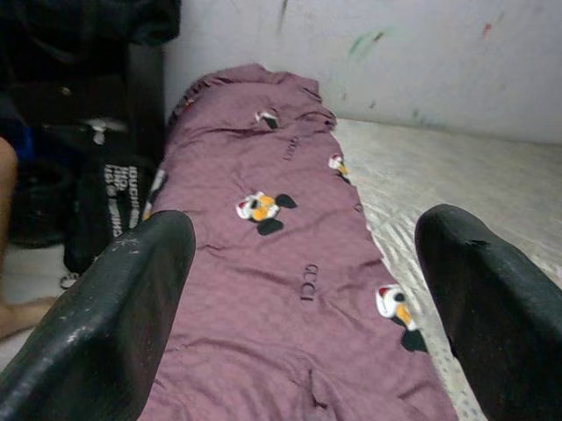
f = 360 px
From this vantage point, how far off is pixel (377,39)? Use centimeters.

Estimated at 125.2 cm.

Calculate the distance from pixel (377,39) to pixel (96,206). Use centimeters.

Looks like 107.5 cm.

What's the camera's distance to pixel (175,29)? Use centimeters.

Estimated at 92.8 cm.

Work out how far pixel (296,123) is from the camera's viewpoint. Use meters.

Roughly 1.113 m.

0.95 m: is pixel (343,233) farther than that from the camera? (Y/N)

N

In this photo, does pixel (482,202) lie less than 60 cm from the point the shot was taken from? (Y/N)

N

